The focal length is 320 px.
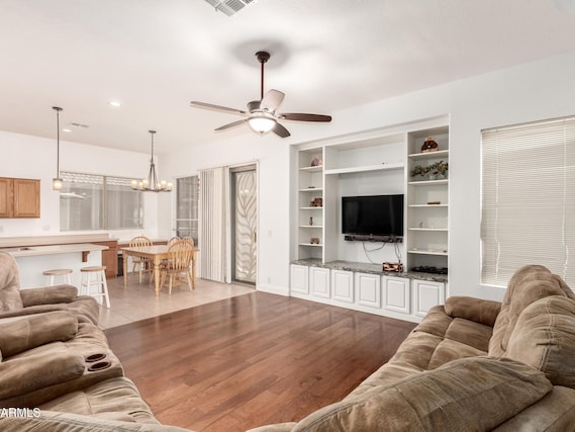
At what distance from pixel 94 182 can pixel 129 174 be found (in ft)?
2.62

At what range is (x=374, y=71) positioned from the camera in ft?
11.7

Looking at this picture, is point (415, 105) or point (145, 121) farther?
point (145, 121)

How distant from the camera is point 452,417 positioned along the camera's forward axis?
2.29ft

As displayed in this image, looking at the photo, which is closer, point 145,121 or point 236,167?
point 145,121

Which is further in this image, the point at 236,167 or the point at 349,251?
the point at 236,167

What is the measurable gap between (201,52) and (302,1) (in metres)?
1.20

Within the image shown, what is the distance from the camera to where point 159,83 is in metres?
3.91

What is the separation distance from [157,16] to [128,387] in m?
2.66

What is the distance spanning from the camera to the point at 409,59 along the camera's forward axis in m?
3.28

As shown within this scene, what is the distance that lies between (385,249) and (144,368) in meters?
3.59

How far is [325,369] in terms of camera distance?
9.45 ft

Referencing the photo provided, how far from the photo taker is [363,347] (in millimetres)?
3379

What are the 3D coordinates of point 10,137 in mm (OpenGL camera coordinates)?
(-5337, 1519, -6251)

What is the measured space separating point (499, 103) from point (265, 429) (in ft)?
13.1

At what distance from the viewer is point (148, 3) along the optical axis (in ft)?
7.97

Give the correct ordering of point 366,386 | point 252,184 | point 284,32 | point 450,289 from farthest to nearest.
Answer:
point 252,184 → point 450,289 → point 284,32 → point 366,386

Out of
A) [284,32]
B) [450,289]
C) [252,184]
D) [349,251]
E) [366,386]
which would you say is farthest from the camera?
[252,184]

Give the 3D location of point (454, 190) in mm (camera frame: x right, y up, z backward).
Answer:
(2008, 303, -3823)

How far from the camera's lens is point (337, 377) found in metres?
2.73

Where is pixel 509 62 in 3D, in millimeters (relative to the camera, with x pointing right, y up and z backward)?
(2333, 1611, -3324)

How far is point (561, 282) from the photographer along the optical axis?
2145 millimetres

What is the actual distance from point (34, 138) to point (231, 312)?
553cm
